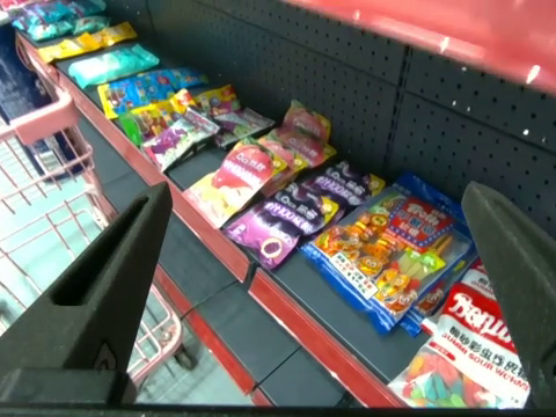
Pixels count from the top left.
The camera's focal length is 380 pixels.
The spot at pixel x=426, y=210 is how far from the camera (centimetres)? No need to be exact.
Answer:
The spot at pixel x=426, y=210 sits about 57cm away.
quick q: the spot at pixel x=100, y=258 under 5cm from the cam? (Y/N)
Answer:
N
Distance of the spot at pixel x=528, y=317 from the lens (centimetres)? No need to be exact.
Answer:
Somewhere near 9cm.
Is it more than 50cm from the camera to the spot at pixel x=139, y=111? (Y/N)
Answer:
Y
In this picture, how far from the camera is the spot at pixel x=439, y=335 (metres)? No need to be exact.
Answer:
It's about 0.44m away.
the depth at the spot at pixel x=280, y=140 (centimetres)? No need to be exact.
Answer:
That's 74cm.
